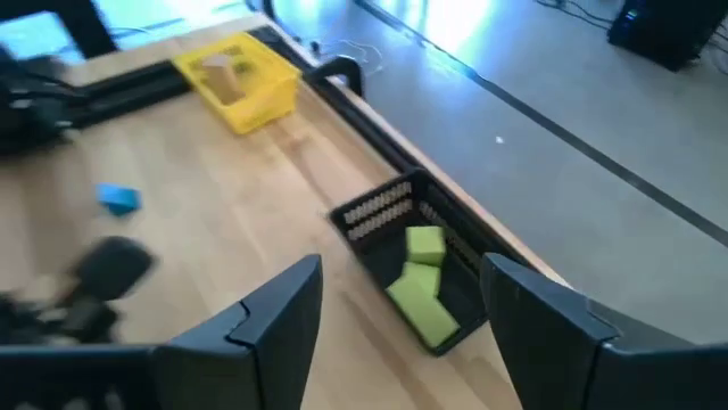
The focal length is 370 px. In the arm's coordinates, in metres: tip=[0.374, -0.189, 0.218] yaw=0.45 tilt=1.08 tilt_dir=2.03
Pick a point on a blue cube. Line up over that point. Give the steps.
Blue cube: at (117, 197)
Going straight down, the gripper lands: below the picture
Offset right in the picture ~ -0.294 m
Offset up in the picture ~ 0.213 m
Picture right, in the arm's axes = (cos(yaw), sin(yaw)) = (cos(0.45), sin(0.45)) = (0.900, 0.435)
Picture up, in the arm's axes = (-sin(yaw), cos(yaw)) = (-0.435, 0.900)
Move = offset right * picture right + offset up * picture up = -0.294 * (0.900, 0.435) + 0.213 * (-0.435, 0.900) = (-0.357, 0.064) m
Target = tip + move = (0.374, -0.189) + (-0.357, 0.064) = (0.017, -0.125) m
Length of the move = sqrt((-0.357)**2 + 0.064**2) = 0.363 m
Lined up to begin with (within 0.02 m)? 0.363 >= 0.02, so no
